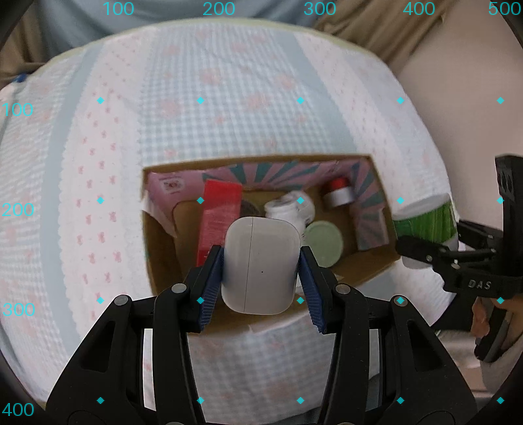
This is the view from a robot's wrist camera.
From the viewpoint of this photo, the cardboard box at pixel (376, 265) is 24.1 cm away.
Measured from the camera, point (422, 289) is 34.6 cm away.
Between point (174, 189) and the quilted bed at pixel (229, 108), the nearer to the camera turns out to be point (174, 189).
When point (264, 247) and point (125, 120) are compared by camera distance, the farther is point (125, 120).
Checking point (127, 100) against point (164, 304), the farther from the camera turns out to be point (127, 100).
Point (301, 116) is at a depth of 37.9 cm.
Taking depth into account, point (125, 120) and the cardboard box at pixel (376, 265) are 47.5 cm apart.
